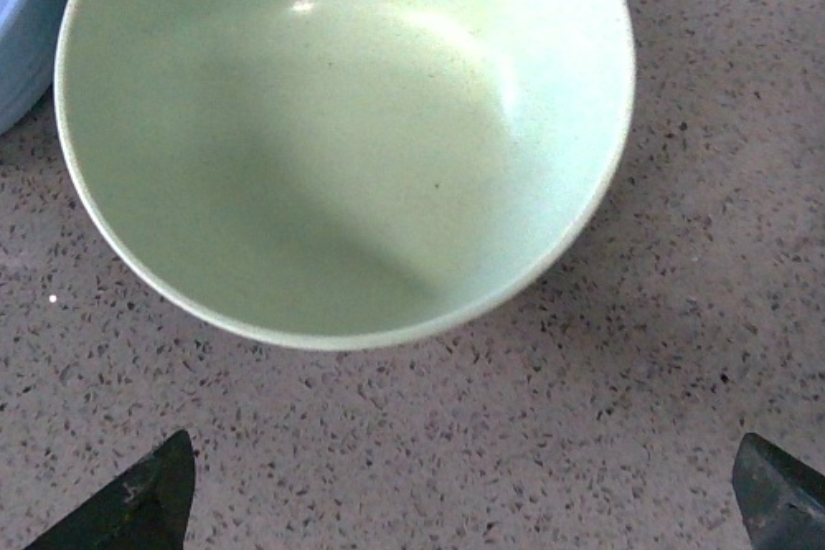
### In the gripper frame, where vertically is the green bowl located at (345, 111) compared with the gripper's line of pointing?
18 millimeters up.

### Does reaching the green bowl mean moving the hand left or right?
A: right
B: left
B

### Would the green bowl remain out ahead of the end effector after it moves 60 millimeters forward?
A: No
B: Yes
B

